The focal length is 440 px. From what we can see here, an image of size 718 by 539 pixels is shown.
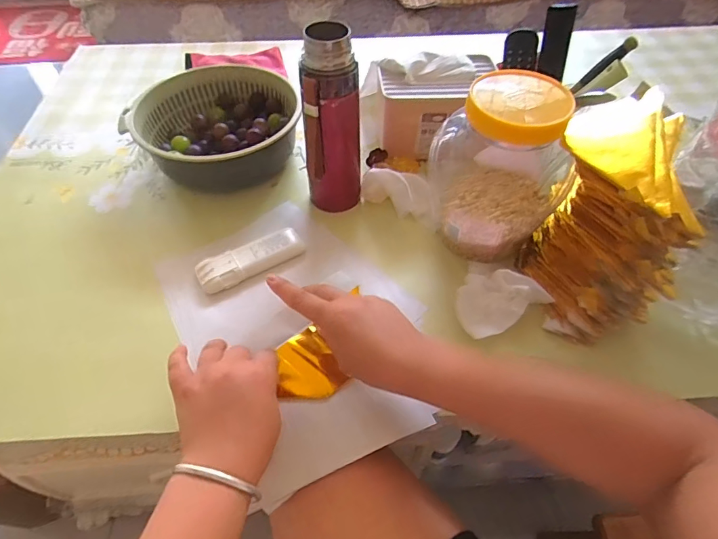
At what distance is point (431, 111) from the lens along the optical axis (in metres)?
0.592

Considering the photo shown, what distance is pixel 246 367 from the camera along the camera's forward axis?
358mm

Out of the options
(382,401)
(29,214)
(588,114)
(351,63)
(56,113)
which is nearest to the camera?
(382,401)

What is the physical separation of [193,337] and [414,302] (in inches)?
9.53

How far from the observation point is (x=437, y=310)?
482mm

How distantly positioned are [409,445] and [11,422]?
0.449 m

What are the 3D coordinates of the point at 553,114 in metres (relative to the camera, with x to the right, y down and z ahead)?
(0.174, -0.139, 0.397)

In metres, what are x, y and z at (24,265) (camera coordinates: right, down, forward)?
(-0.397, -0.005, 0.524)

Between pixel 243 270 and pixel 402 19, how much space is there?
1.034 metres

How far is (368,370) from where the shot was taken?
37.9 centimetres

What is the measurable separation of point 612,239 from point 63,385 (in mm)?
559

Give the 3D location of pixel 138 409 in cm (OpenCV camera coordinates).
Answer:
(-21.4, 13.6, 42.8)

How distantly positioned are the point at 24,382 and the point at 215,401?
0.245m

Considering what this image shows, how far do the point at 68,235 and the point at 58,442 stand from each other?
0.263 m

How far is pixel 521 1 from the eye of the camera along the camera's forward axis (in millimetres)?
1259

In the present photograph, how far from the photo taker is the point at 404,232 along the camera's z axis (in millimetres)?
561

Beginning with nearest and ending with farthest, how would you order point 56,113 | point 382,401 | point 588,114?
point 382,401, point 588,114, point 56,113

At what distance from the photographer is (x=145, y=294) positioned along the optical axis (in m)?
0.501

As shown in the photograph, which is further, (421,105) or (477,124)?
(421,105)

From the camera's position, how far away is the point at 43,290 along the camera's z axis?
50.2cm

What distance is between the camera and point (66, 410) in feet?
1.407

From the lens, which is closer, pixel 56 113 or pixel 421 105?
pixel 421 105

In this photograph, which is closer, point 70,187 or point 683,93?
point 70,187
